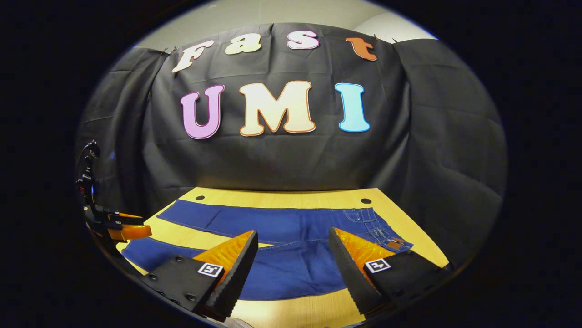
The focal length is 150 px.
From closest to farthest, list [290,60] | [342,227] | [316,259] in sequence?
[316,259] < [342,227] < [290,60]

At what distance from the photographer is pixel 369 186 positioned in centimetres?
80.2

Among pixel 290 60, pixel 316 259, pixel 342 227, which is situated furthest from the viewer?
pixel 290 60

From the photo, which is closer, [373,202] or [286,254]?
[286,254]

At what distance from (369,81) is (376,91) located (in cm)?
8.3

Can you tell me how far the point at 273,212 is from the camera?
1.829ft

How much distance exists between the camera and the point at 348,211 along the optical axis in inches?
20.85

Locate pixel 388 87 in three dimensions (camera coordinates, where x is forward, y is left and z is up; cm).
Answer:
(62.9, -61.4, 57.1)

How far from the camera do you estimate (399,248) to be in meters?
0.29

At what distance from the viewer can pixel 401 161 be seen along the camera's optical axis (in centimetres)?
74.3

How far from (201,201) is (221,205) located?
129mm

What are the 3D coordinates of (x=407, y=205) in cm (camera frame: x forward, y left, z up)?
(73.3, -79.0, -29.4)

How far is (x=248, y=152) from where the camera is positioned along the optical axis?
2.395 ft

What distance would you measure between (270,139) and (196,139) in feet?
1.43

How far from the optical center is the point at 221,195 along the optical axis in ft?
2.33

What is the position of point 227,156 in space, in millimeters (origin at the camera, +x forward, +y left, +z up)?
(730, 344, 68)

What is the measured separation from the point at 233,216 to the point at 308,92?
0.74m

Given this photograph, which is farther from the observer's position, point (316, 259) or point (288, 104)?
point (288, 104)

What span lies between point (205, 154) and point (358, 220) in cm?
83.2

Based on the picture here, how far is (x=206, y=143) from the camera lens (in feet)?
2.30

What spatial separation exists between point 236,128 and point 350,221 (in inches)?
28.06

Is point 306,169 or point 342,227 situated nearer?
point 342,227

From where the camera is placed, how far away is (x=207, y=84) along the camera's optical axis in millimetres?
612
